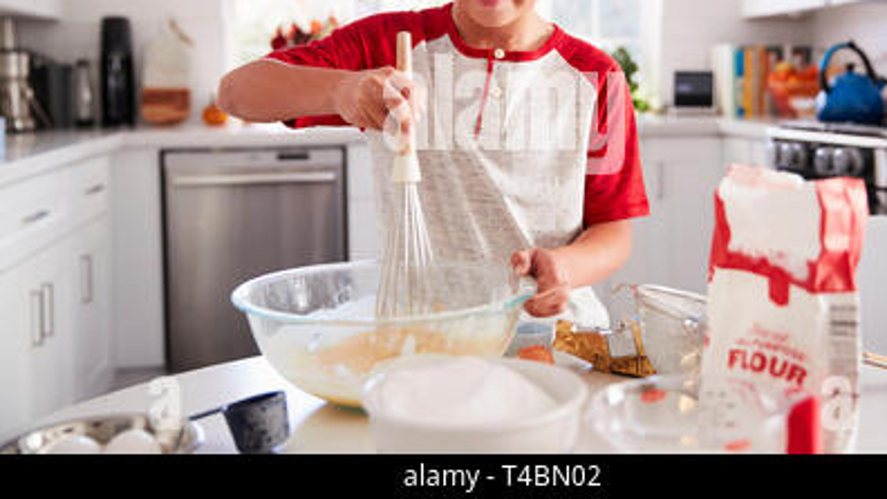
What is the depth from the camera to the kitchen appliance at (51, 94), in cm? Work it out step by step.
Opposite edges: (50, 57), (52, 128)
Real size parallel to the image plane ≈ 25.7 cm
Apparent size = √((52 − 50)² + (128 − 57)²) = 71 px
Focal length ≈ 900 px
Distance from the camera = focal length × real size ÷ apparent size = 900 × 25.7 ÷ 71 = 325.8 cm
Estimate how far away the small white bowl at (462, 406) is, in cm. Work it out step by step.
Opposite edges: (363, 404), (585, 404)
Real size parallel to the image plane ≈ 13.5 cm
Apparent size = 585 − 363 = 222 px
Distance from the camera = focal length × real size ÷ apparent size = 900 × 13.5 ÷ 222 = 54.7 cm
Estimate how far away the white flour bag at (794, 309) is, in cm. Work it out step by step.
Opposite edges: (846, 177), (826, 453)
Real size parallel to the image plane ≈ 18.9 cm
Apparent size = √((846 − 826)² + (453 − 177)²) = 277 px
Distance from the camera = focal length × real size ÷ apparent size = 900 × 18.9 ÷ 277 = 61.4 cm
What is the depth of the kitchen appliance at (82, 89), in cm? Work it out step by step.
Opposite edges: (82, 58), (84, 127)
Real size parallel to the image plane ≈ 25.0 cm
Apparent size = √((84 − 82)² + (127 − 58)²) = 69 px
Distance from the camera = focal length × real size ÷ apparent size = 900 × 25.0 ÷ 69 = 326.1 cm
